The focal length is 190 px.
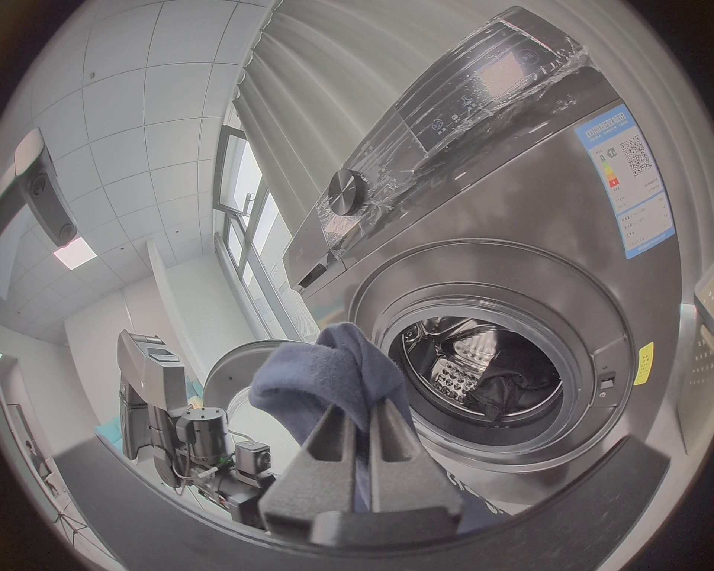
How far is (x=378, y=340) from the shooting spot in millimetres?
324

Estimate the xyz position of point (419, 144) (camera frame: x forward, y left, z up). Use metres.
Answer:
(0.153, -0.058, 0.132)

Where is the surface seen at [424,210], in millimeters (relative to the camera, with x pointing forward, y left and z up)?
(183, -68, 75)

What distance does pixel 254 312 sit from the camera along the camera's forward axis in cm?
298.3

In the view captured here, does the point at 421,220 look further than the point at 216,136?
No

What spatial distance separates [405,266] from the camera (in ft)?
0.77

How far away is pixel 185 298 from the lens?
2589mm

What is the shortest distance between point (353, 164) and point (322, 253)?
0.489ft

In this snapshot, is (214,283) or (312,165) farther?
(214,283)

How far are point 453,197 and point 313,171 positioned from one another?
1008 mm

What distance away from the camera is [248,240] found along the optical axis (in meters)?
2.42

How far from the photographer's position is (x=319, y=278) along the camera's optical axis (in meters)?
0.36

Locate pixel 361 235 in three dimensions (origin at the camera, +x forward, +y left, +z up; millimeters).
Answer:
(250, -5, 65)

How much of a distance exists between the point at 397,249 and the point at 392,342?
6.26 inches

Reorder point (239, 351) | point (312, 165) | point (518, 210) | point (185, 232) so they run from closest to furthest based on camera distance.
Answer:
point (518, 210)
point (239, 351)
point (312, 165)
point (185, 232)

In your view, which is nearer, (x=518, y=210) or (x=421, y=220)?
(x=518, y=210)

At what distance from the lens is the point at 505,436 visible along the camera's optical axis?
0.765ft

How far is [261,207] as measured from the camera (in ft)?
6.31

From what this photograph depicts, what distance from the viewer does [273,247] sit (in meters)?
2.19

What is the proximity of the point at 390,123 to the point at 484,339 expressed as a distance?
560mm

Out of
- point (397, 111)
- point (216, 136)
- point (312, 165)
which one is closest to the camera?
point (397, 111)

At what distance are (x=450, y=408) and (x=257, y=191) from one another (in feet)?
7.65

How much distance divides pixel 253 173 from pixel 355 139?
5.399ft
